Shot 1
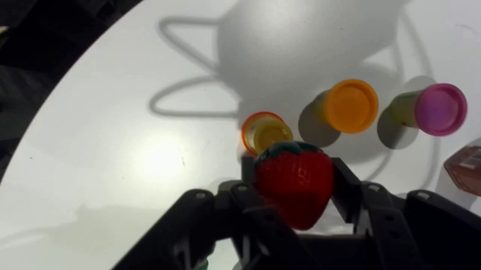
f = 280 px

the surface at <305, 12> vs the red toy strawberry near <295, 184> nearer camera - The red toy strawberry near <295, 184>.
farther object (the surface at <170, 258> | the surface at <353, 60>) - The surface at <353, 60>.
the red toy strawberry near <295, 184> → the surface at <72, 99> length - 10.2 inches.
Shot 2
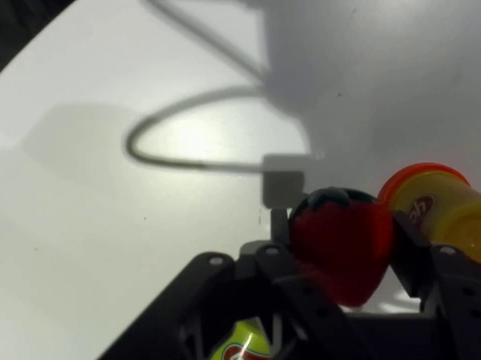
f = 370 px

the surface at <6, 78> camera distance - 8.0 inches.
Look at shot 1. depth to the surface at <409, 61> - 12.3 inches.
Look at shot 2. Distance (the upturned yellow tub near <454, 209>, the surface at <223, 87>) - 4.9 inches.
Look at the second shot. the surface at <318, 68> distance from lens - 7.4 inches.
